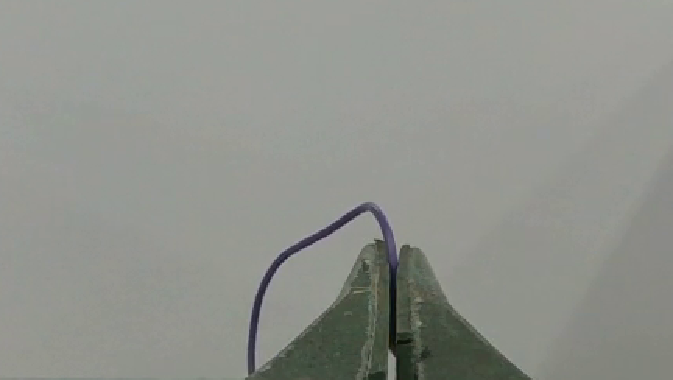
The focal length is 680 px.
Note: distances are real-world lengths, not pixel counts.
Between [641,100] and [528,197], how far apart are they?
0.188 metres

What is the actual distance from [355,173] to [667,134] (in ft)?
1.304

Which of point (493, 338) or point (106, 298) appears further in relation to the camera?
point (493, 338)

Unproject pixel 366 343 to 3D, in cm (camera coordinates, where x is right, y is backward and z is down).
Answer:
(0.4, -9.2, 2.1)

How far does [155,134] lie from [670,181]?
585mm

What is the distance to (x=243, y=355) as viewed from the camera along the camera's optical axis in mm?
618

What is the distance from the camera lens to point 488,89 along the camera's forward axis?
26.65 inches

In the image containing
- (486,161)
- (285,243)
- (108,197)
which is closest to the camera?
(108,197)

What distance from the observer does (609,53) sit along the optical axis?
725 mm

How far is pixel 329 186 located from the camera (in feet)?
2.065

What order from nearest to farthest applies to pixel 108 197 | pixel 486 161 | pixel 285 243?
pixel 108 197 < pixel 285 243 < pixel 486 161

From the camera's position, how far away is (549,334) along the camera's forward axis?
72.7 cm

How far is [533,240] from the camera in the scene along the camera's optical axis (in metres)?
0.710

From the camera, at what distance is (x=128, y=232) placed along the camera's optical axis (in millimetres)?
573

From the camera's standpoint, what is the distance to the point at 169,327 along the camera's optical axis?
1.941ft

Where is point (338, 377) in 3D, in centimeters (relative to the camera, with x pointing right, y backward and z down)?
(0.0, -8.0, 2.2)

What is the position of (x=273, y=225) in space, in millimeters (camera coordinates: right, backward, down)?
(-55, -614, 31)

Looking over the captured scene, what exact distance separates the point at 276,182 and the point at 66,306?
0.198 meters

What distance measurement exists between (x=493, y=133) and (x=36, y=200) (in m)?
0.423

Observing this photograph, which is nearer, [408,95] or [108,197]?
[108,197]

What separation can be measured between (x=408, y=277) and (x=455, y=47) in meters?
0.572

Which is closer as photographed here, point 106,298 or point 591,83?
point 106,298

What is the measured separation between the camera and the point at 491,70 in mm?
676
